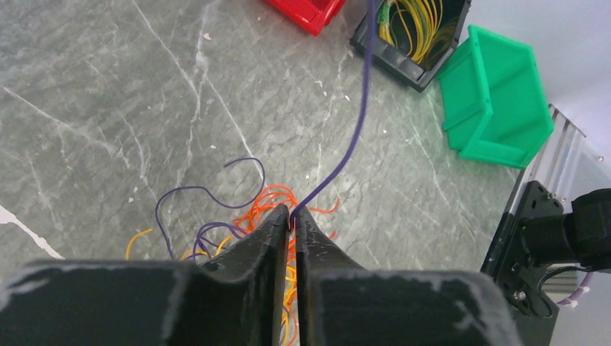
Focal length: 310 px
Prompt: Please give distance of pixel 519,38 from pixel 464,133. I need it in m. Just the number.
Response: 0.260

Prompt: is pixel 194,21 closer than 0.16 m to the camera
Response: no

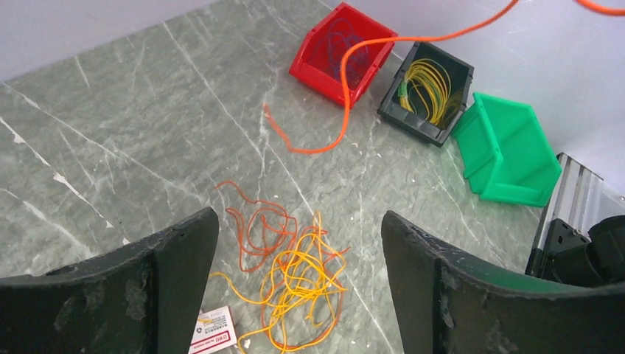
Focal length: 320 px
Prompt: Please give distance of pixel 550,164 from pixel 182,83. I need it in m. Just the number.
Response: 0.591

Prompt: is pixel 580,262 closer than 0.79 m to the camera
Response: yes

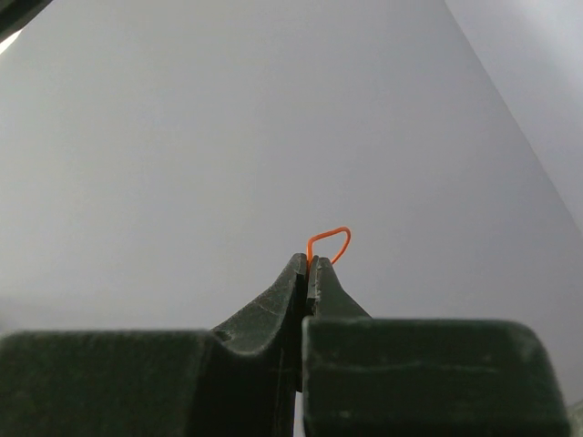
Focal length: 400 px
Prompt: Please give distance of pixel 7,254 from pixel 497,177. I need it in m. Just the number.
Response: 1.006

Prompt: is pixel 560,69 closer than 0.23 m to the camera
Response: no

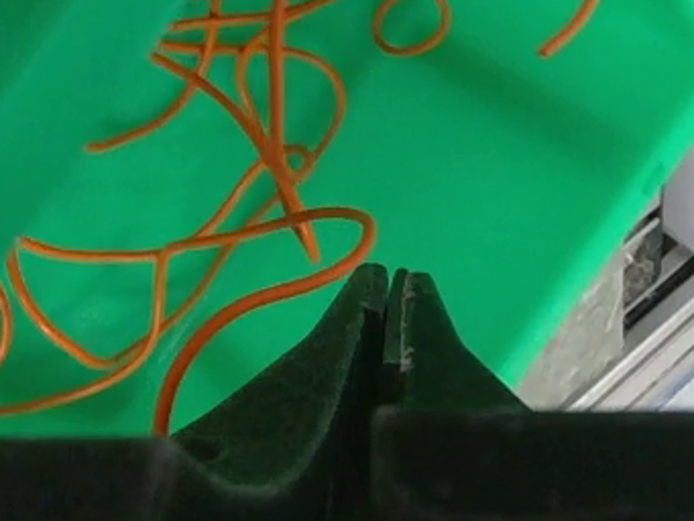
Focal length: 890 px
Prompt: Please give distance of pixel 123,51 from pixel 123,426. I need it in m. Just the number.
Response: 0.141

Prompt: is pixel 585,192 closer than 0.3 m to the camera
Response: yes

